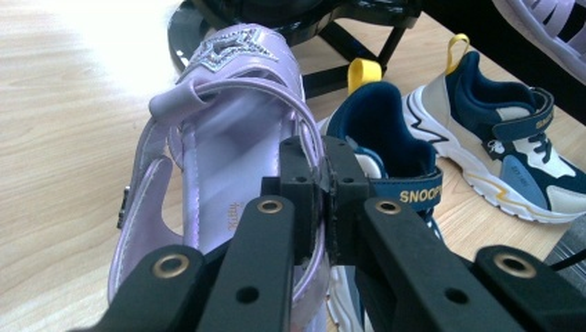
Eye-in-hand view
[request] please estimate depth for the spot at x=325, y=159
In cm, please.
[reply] 10.1 centimetres.
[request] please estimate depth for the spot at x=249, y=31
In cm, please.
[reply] 15.1 centimetres.
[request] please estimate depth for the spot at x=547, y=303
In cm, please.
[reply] 4.9 centimetres.
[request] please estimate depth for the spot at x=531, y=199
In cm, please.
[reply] 30.7 centimetres.
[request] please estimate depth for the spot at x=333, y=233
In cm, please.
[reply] 8.7 centimetres.
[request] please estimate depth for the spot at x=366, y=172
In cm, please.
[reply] 19.2 centimetres.
